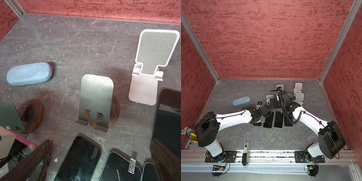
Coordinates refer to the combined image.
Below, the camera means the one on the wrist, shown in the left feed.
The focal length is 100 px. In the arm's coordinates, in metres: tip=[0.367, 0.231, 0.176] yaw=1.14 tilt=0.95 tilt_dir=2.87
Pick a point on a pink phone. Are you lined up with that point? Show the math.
Pink phone: pixel (23, 143)
Spot straight below the gripper: (113, 143)
Gap right in the picture ≈ -0.131 m
Gap up in the picture ≈ 0.002 m
Picture right, in the arm's axes = (cos(yaw), sin(yaw)) = (cos(1.14), sin(1.14)) = (0.418, 0.909)
Picture up, in the arm's axes = (-sin(yaw), cos(yaw)) = (-0.909, 0.418)
Move = gap right × picture right + gap up × picture up = -0.131 × (0.418, 0.909) + 0.002 × (-0.909, 0.418) = (-0.057, -0.118) m
New position = tip + move = (0.367, 0.231) + (-0.057, -0.118) = (0.310, 0.113) m
Distance to move = √((-0.057)² + (-0.118)²) = 0.131 m
Lined up (within 0.02 m)? 0.131 ≥ 0.02, so no
